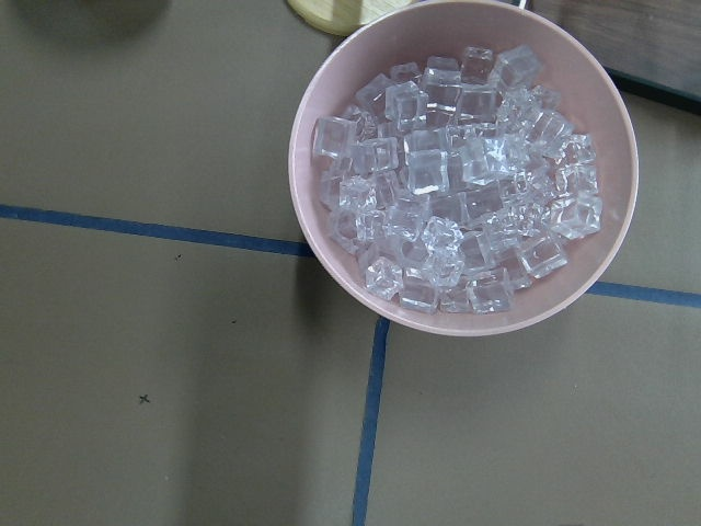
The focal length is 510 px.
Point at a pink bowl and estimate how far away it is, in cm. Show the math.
Pixel: (422, 30)
Endpoints: (289, 168), (636, 168)
Span in the image = 636 - 289 = 347 px
Real span ≈ 20.5 cm
Depth = focal length · real span / span in the image = 510 · 20.5 / 347 = 30.1 cm
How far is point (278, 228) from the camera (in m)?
0.39
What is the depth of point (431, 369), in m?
0.37
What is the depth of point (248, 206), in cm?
38.6
